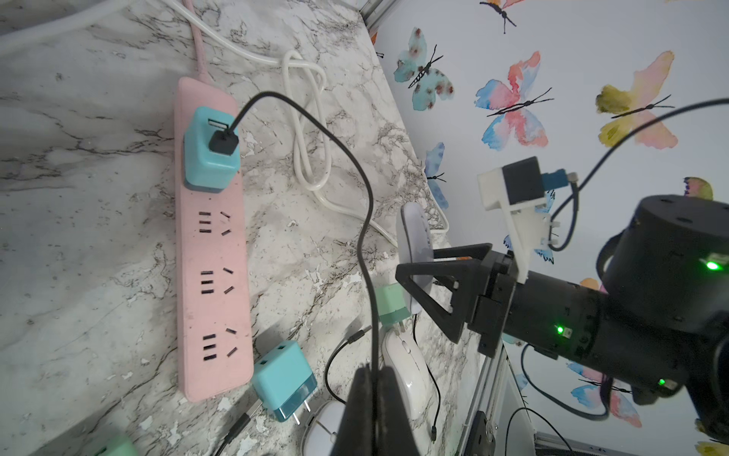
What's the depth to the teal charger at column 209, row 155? approx. 16.3 cm
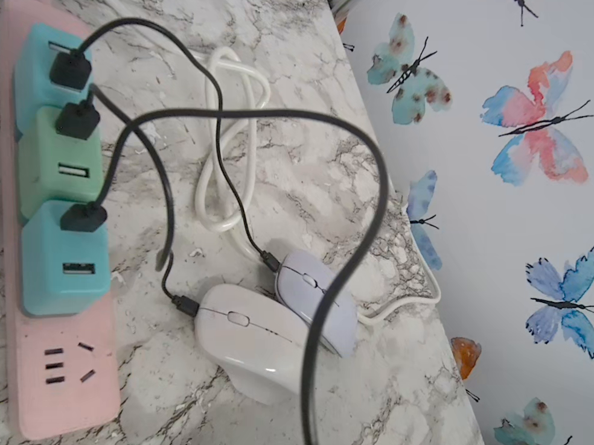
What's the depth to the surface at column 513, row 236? approx. 54.5 cm
